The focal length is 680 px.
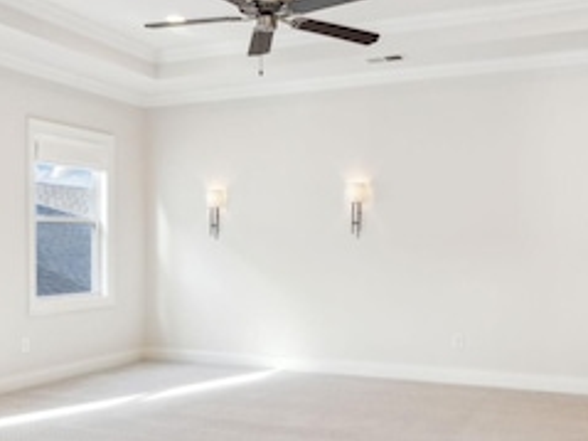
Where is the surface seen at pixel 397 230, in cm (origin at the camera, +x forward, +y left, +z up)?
(623, -96, -10)

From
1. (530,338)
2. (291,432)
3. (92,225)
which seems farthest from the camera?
(92,225)

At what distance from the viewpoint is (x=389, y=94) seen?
6283mm

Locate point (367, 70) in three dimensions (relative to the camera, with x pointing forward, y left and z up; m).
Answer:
(6.20, -0.68, 1.34)

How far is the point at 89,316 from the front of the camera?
6.69 meters

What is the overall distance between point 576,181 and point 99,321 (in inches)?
182

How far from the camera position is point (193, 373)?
654 cm

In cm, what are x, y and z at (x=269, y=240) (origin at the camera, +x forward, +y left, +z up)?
(679, 23, -21)

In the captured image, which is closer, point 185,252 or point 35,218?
point 35,218

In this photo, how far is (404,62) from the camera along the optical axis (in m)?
5.98

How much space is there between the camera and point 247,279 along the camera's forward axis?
689 cm

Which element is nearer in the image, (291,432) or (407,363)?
(291,432)

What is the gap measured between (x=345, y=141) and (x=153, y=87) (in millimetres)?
1985

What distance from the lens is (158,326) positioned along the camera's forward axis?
737 centimetres

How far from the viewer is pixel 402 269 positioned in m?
6.22

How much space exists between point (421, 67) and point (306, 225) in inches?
71.5

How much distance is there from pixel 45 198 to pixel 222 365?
2.35 metres

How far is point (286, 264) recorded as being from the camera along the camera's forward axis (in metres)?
6.70

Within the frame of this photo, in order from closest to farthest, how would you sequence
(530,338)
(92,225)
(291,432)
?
(291,432)
(530,338)
(92,225)

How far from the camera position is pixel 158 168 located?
7.38 metres

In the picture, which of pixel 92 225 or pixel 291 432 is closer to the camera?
pixel 291 432

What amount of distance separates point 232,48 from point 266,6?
2792 millimetres

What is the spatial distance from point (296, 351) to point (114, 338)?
1874 millimetres
